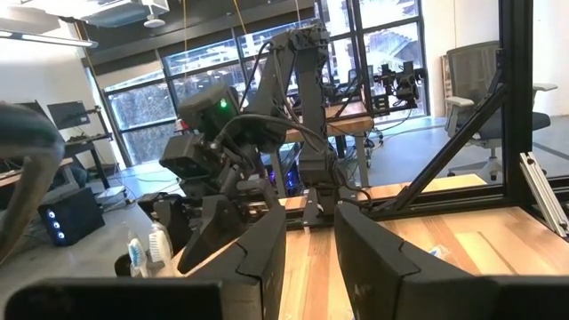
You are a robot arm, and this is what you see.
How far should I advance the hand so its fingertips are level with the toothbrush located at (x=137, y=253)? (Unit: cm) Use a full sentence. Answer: Ignoring sideways offset, the toothbrush located at (x=137, y=253) is ahead of the fingertips along the gripper's axis by 15.9 cm.
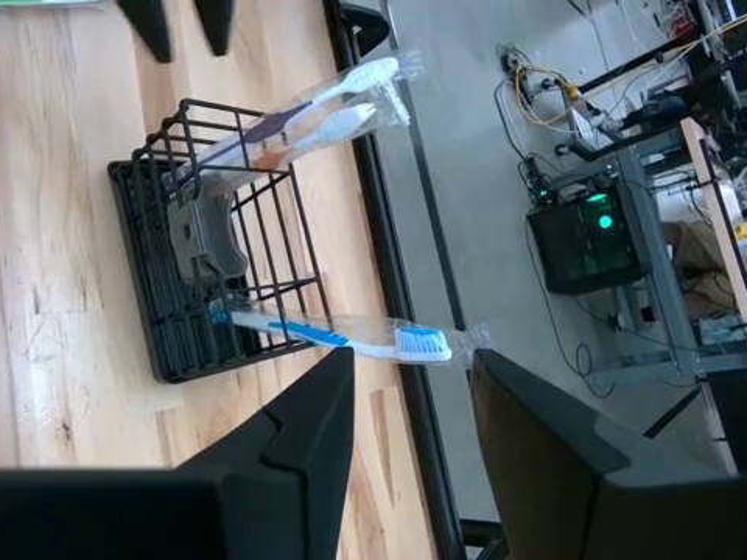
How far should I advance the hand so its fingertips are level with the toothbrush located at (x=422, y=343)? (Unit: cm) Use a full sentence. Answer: Ignoring sideways offset, the toothbrush located at (x=422, y=343) is ahead of the fingertips along the gripper's axis by 13.6 cm.
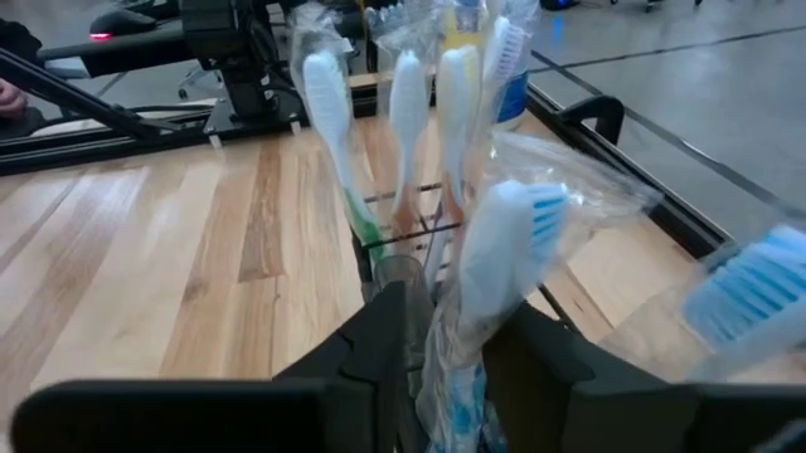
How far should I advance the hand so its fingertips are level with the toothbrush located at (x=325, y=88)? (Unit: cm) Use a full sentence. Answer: Ignoring sideways offset, the toothbrush located at (x=325, y=88) is ahead of the fingertips along the gripper's axis by 5.9 cm.
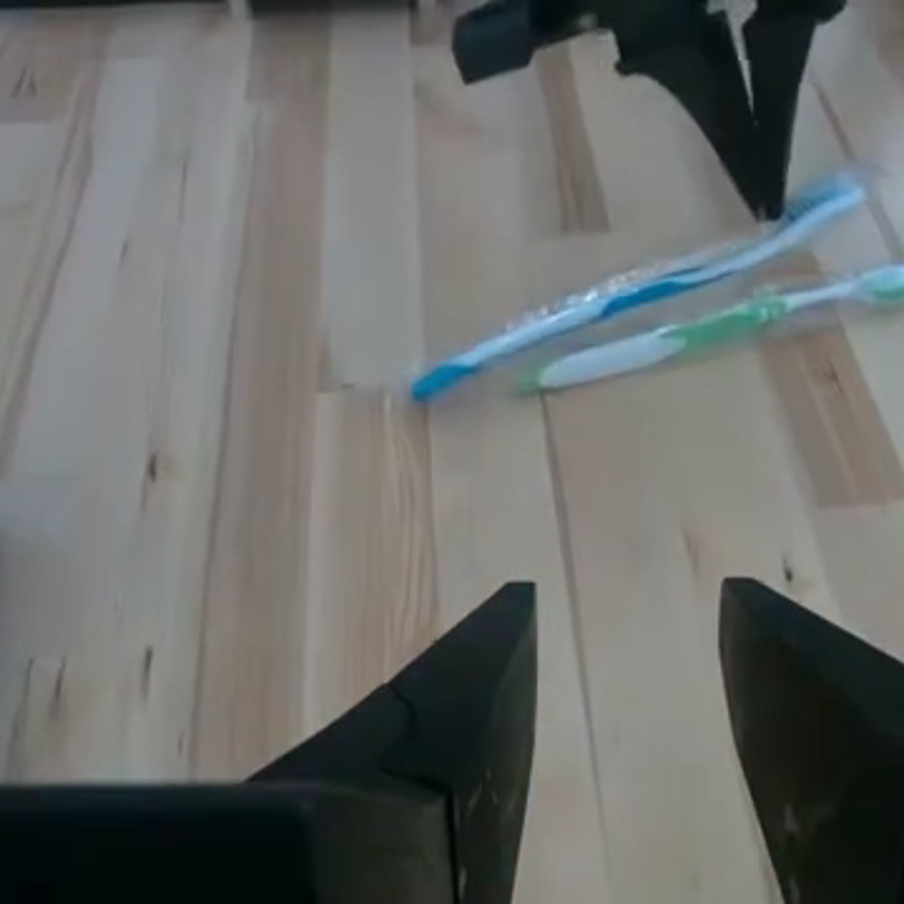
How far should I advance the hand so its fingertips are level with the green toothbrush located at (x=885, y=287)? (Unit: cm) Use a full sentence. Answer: Ignoring sideways offset, the green toothbrush located at (x=885, y=287) is ahead of the fingertips along the gripper's axis by 26.8 cm.
